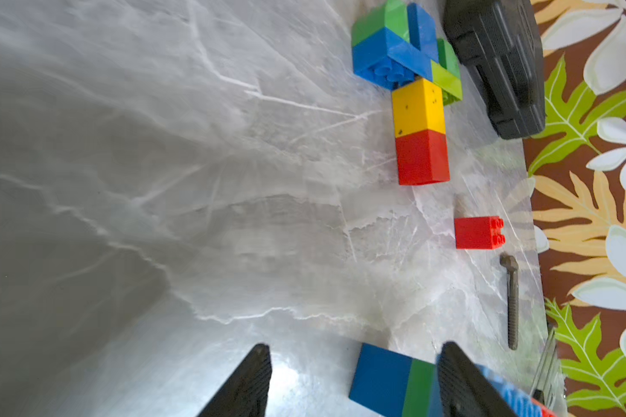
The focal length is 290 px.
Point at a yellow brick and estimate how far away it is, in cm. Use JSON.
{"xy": [417, 98], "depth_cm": 23.2}
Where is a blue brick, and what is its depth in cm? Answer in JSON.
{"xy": [389, 63], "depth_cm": 21.1}
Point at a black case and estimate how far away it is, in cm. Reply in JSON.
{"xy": [491, 29], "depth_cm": 32.5}
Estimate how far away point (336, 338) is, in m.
0.18
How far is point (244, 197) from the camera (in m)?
0.14
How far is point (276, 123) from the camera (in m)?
0.16
